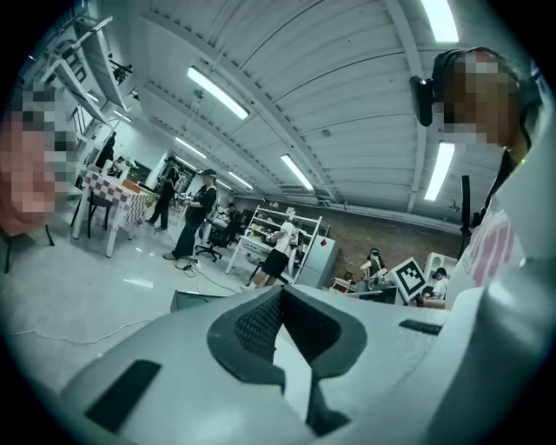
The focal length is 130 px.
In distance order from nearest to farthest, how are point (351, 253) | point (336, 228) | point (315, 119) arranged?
1. point (315, 119)
2. point (351, 253)
3. point (336, 228)

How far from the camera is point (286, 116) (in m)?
1.951

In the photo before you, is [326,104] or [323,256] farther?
[323,256]

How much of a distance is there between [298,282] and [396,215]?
2916mm

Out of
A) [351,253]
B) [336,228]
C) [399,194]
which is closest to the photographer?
[399,194]

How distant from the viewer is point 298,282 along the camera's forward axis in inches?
123.48

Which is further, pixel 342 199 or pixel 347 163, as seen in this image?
pixel 342 199

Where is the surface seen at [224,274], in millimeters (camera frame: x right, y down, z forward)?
(-1054, 1037, 2281)

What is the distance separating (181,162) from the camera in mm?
4154

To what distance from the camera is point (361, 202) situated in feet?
11.481

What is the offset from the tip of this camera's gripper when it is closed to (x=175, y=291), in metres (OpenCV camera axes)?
(-0.340, 0.176, 0.212)

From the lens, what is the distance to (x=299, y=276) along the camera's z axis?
318.8 centimetres

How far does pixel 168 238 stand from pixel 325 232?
405.3 cm

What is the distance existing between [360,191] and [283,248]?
2561mm

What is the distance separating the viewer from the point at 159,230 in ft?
7.895

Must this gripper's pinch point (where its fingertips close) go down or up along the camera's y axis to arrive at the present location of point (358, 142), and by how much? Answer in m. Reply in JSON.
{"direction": "up", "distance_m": 1.344}

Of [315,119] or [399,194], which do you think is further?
[399,194]

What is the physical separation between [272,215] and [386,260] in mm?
3701

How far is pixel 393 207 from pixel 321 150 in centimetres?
245.4

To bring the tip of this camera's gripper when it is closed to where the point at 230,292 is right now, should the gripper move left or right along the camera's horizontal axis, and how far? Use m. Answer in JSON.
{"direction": "left", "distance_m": 0.755}

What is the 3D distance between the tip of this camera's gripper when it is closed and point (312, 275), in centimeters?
324.5

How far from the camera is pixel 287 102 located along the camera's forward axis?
164.3 cm

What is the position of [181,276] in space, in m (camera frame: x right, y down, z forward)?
(-1.351, 0.781, 1.461)

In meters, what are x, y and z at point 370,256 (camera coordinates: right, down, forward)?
(1.765, 0.723, 2.212)

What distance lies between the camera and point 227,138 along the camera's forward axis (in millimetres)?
3200

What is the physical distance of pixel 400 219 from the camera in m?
2.522

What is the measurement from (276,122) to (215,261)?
294.2cm
